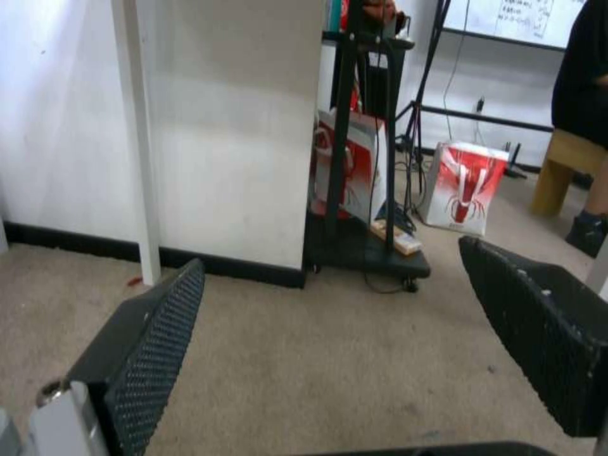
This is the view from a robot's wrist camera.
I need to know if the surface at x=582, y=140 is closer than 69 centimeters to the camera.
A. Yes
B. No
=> B. No
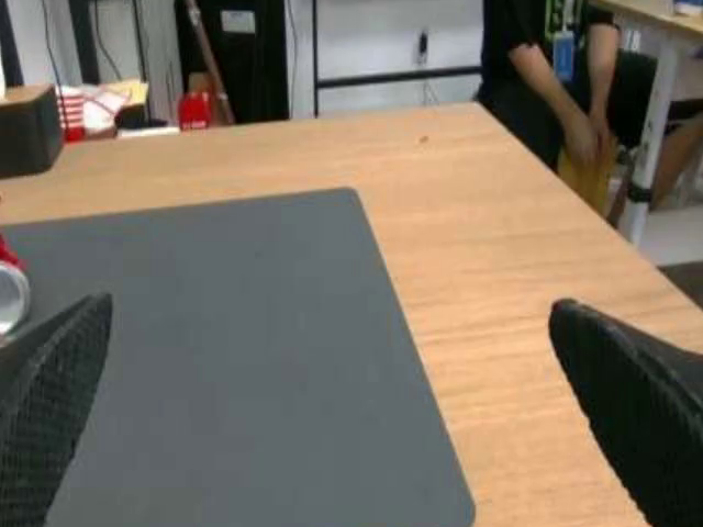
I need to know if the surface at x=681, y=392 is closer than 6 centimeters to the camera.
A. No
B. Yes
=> A. No
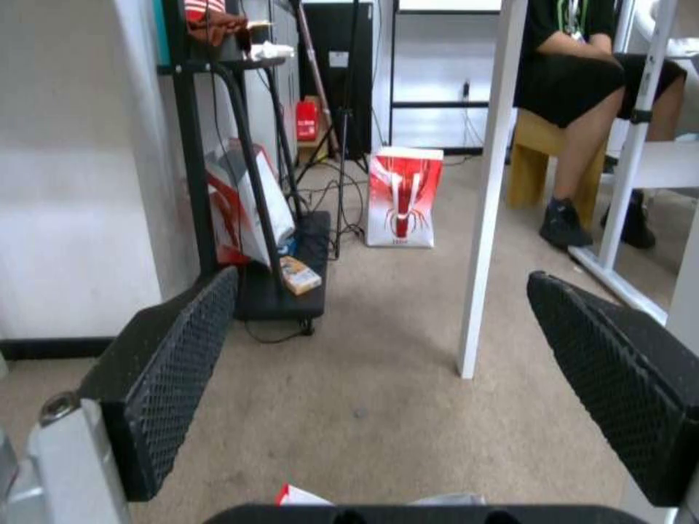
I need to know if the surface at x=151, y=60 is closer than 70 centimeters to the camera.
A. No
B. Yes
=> A. No
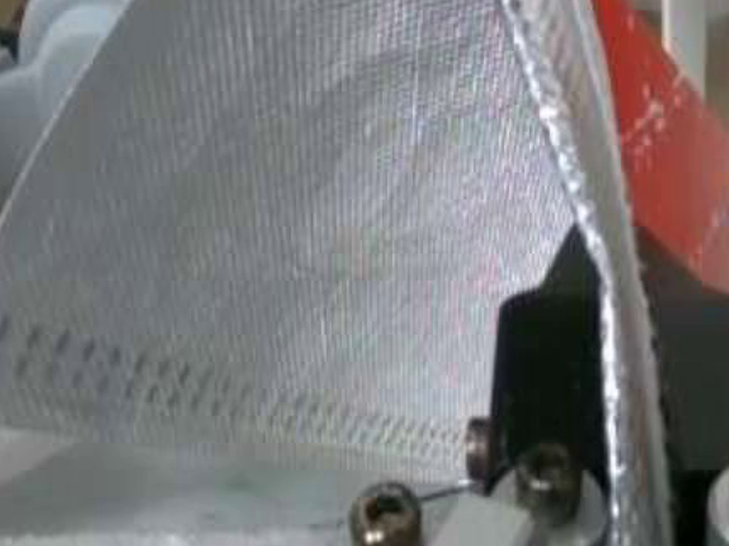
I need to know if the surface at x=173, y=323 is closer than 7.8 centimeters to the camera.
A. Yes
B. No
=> B. No
